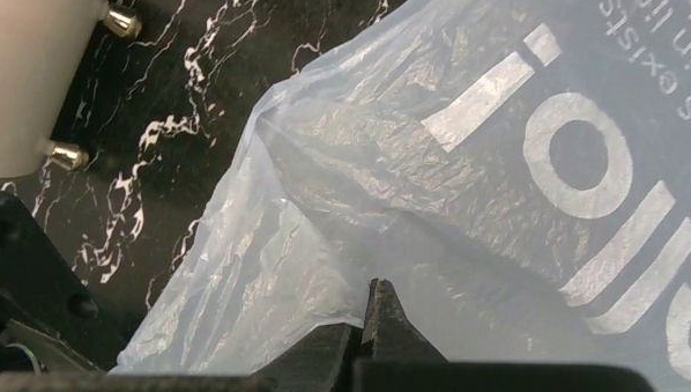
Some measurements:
By what amount is pixel [181, 13] deeper than pixel [400, 113]? No need to be exact. Spell it out.
Seventeen centimetres.
I want to know how far pixel [74, 303] is from the camera. No need to be exact. Spell it out.
Seventeen centimetres.
From the camera's point of view, how much farther is pixel [151, 21] than pixel [503, 31]? No need to be exact. Spell it out.
Eighteen centimetres.
